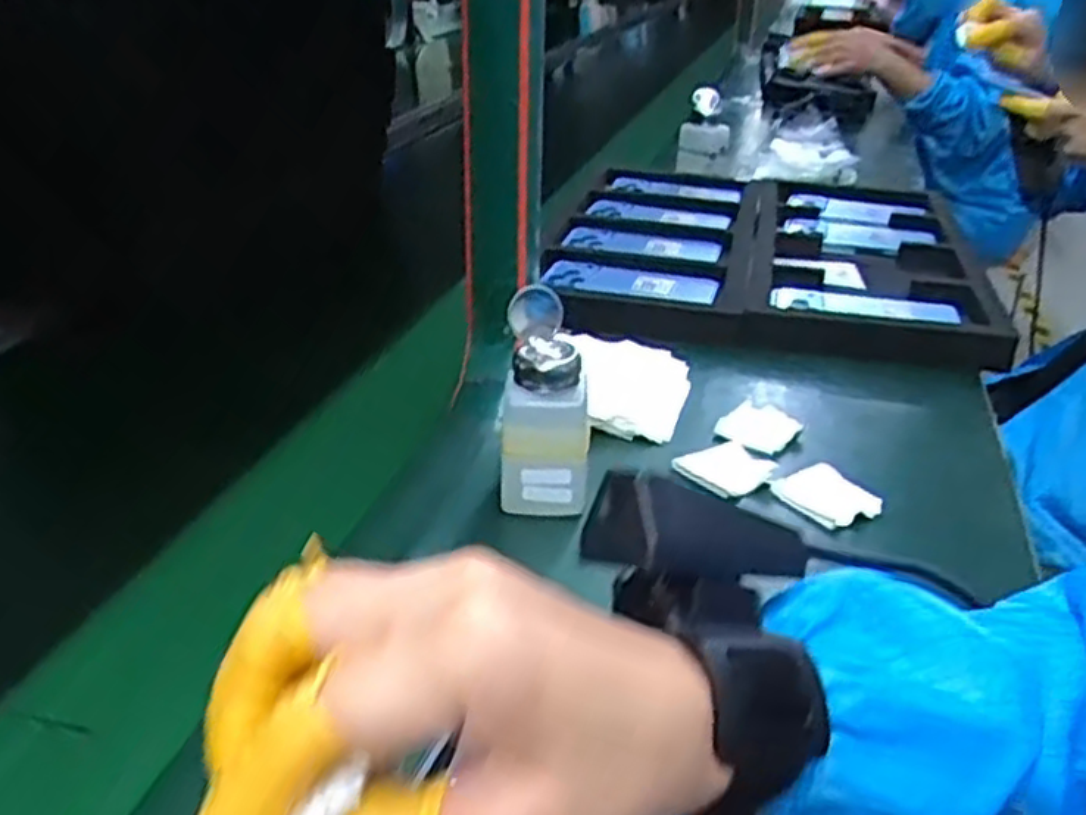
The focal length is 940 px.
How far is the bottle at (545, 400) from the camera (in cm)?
57.6
